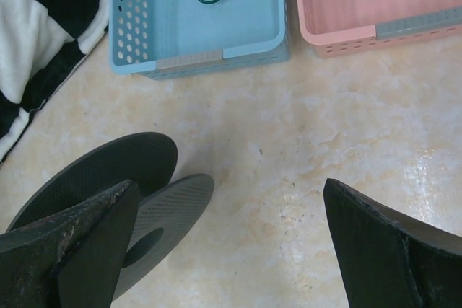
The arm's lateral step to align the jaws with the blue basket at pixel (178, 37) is 7.9 cm to the left.
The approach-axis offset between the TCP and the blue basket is 30.9 cm.
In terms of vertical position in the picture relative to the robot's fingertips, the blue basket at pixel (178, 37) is further up.
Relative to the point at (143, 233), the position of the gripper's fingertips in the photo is higher.
